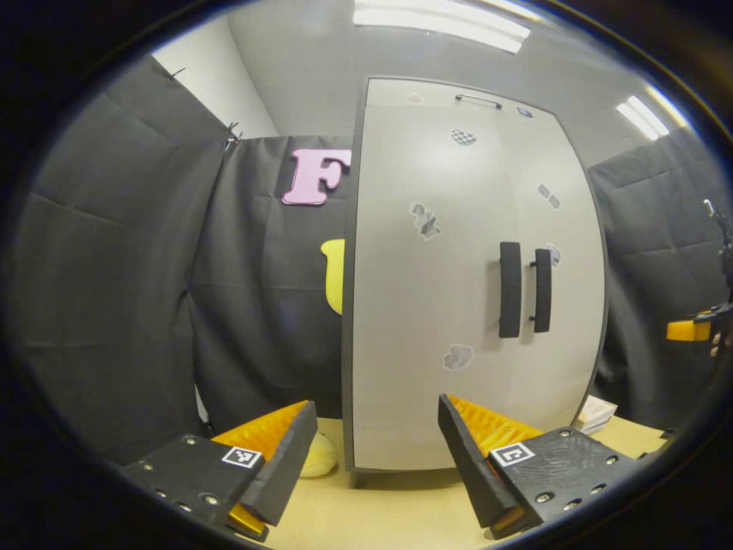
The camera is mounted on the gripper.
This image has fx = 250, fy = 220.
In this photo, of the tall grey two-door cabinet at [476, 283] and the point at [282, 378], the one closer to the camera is the tall grey two-door cabinet at [476, 283].
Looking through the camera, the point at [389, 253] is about 22.7 centimetres away.
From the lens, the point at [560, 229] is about 23.5 centimetres away.
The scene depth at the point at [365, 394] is 21.2 centimetres.
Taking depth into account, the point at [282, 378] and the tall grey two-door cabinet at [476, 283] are 58.6 centimetres apart.
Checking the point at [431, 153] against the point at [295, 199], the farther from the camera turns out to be the point at [295, 199].
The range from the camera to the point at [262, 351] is 58.1 centimetres.
